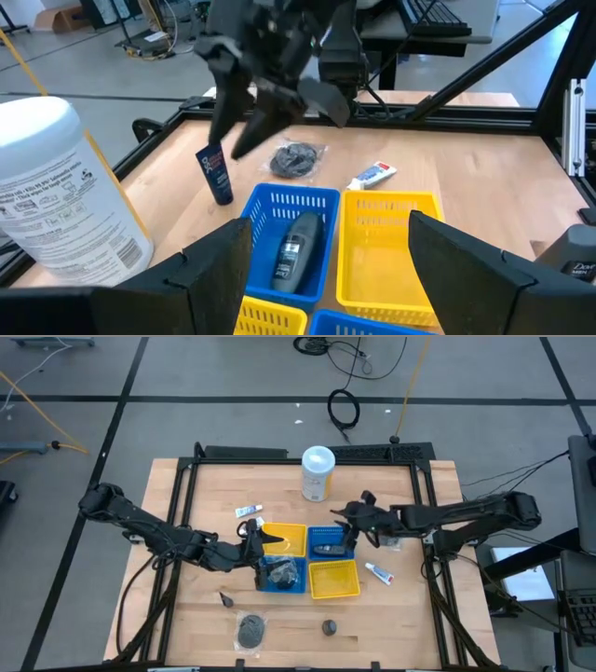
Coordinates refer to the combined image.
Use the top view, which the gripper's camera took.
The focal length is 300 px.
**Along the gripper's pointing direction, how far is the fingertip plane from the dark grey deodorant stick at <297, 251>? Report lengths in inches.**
Roughly 7.5 in ahead of the tips.

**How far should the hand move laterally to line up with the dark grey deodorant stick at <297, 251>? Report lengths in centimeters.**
Maybe 1.4 cm left.

